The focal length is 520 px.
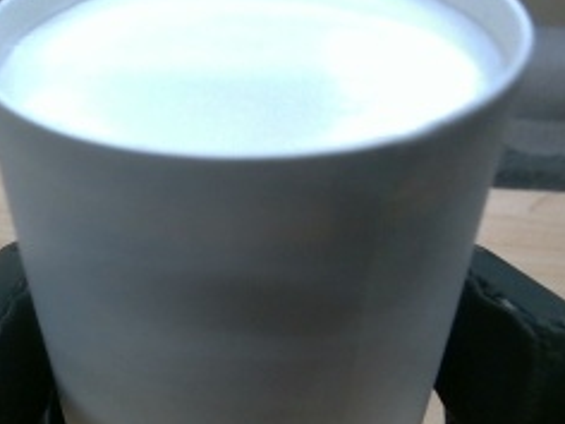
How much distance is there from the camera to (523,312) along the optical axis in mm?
76

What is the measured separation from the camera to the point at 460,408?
0.085 meters

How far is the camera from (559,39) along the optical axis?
2124 mm

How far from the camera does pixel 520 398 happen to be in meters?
0.074

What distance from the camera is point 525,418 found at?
0.073 metres

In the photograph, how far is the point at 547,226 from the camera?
0.339 meters

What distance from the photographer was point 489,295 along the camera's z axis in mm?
81

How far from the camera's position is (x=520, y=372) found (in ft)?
0.242
